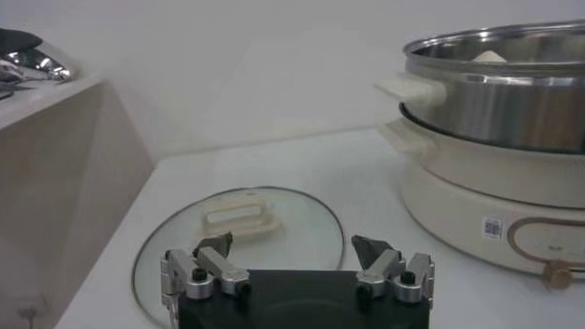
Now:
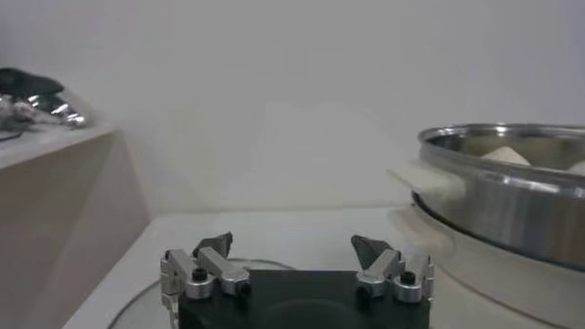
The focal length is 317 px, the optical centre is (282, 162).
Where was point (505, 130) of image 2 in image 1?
[488, 34]
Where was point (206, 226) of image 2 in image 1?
[208, 164]
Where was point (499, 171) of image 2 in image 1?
[477, 72]
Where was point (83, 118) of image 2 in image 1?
[68, 71]
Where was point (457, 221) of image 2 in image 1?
[441, 125]
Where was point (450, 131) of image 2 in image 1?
[435, 41]
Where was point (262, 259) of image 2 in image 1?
[265, 186]
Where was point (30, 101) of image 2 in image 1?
[11, 58]
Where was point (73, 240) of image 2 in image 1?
[85, 193]
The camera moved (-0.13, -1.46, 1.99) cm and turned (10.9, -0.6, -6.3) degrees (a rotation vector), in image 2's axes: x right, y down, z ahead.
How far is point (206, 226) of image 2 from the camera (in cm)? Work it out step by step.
Same point in image 1: (208, 164)
Lens distortion: small
Without the rotation = (208, 164) rotated by (-10.9, 0.6, 6.3) degrees = (207, 217)
Disparity in y = 217 - 226 = -9 px, too small to triangulate
Estimated depth ≈ 63.7 cm
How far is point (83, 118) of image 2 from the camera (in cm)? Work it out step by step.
Same point in image 1: (68, 71)
Lens distortion: small
Without the rotation = (68, 71) rotated by (-10.9, 0.6, 6.3) degrees = (89, 113)
Disparity in x = 89 - 83 = 6 px, too small to triangulate
Estimated depth ≈ 59.1 cm
